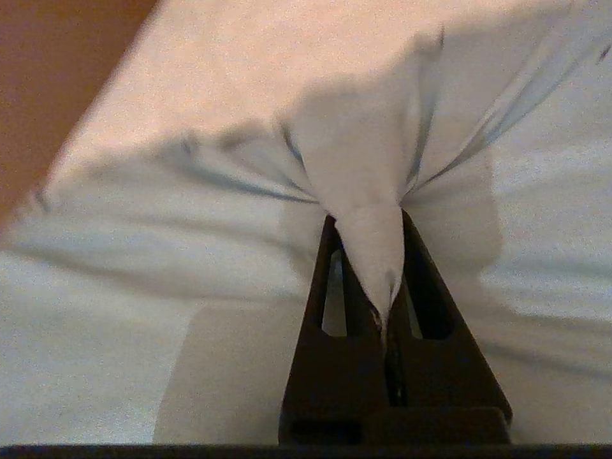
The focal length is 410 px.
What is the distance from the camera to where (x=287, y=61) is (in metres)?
0.516

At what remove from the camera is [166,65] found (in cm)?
58.7

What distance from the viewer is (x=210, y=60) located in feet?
1.835

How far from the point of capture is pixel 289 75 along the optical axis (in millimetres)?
501

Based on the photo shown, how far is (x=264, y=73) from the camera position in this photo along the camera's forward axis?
515 mm

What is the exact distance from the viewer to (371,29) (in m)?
0.503

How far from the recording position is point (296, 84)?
490 mm

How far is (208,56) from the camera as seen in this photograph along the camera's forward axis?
0.566 m

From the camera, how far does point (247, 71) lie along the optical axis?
526mm
